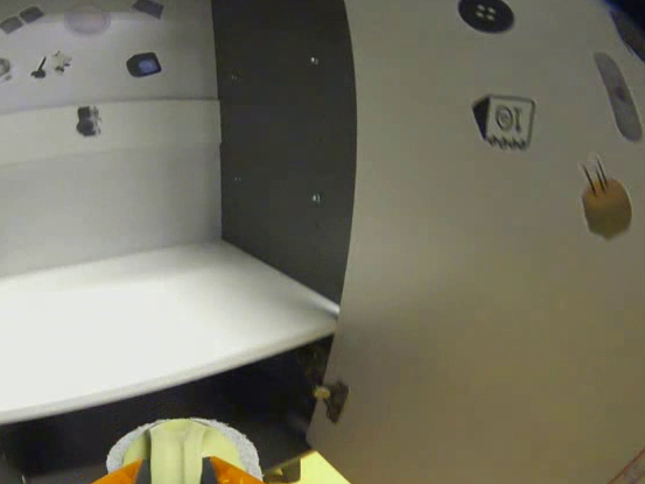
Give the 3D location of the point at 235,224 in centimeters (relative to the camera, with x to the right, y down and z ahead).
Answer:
(-12.7, -2.9, 53.4)

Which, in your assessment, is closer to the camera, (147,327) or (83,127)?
(147,327)

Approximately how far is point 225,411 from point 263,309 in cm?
19.7

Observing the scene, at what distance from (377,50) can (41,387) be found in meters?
0.40

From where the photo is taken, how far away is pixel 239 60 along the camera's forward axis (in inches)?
17.39

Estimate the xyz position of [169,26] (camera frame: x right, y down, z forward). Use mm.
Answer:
(-176, -367, 430)

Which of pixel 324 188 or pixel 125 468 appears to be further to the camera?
pixel 324 188

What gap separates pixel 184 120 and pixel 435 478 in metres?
0.57

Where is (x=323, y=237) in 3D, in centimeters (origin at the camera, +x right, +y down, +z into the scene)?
(0.1, -0.5, 39.1)

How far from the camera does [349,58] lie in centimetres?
31.0

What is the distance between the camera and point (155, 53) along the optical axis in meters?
0.43

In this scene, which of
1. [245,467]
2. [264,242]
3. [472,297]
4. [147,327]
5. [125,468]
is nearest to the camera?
[125,468]

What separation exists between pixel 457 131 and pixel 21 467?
0.53 m

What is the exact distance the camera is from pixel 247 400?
45.9cm

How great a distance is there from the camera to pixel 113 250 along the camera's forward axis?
0.46 meters

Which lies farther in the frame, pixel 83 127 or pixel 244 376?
pixel 244 376

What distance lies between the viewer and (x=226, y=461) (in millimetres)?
124

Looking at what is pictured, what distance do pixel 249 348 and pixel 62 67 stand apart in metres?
0.45

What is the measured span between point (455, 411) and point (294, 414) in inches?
9.98

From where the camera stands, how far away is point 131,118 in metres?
0.43

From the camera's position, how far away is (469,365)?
0.26m

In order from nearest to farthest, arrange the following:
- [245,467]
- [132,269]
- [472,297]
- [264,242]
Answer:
1. [245,467]
2. [472,297]
3. [132,269]
4. [264,242]

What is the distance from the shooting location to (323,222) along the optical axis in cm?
38.6
